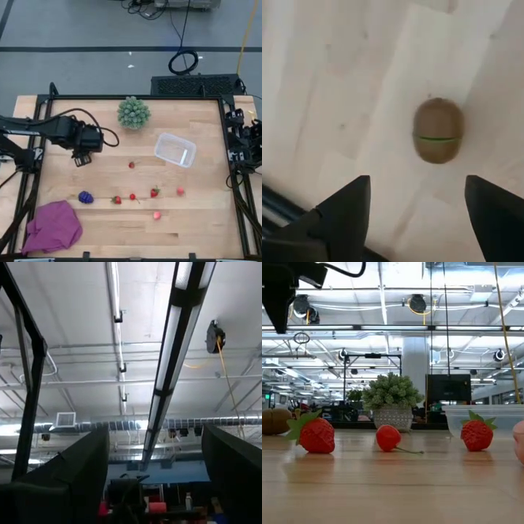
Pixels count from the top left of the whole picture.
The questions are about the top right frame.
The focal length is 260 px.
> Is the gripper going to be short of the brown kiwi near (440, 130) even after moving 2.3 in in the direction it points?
Yes
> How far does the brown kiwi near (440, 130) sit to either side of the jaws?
Right 1.2 in
